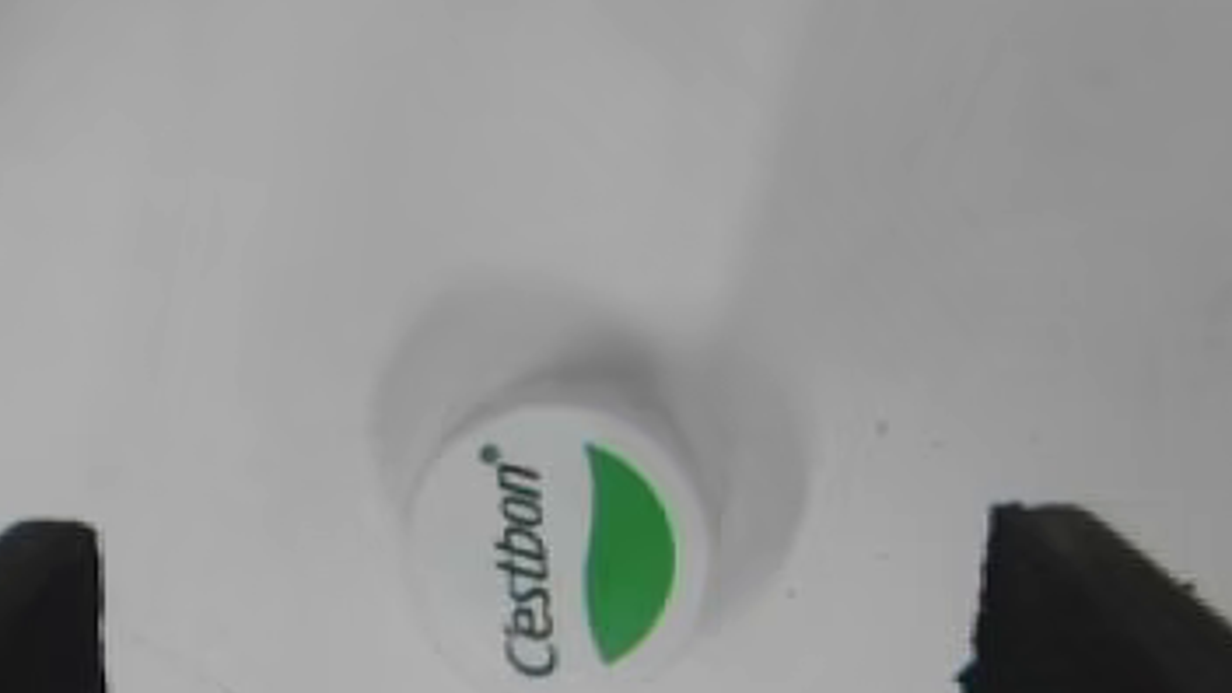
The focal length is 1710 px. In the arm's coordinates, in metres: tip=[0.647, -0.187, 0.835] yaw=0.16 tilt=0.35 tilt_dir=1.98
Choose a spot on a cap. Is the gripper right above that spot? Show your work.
Cap: pixel (565, 544)
Spot straight below the gripper: (575, 514)
Gap right in the image ≈ 0.000 m
Gap up in the image ≈ -0.003 m
Image right, in the arm's axes = (cos(yaw), sin(yaw)) = (cos(0.16), sin(0.16)) = (0.987, 0.159)
Image up, in the arm's axes = (-sin(yaw), cos(yaw)) = (-0.159, 0.987)
Move = gap right × image right + gap up × image up = 0.000 × (0.987, 0.159) + (-0.003) × (-0.159, 0.987) = (0.000, -0.003) m
Target = tip + move = (0.647, -0.187) + (0.000, -0.003) = (0.647, -0.190) m
Length of the move = √(0.000² + (-0.003)²) = 0.003 m
Lined up (within 0.02 m)? 0.003 < 0.02, so yes
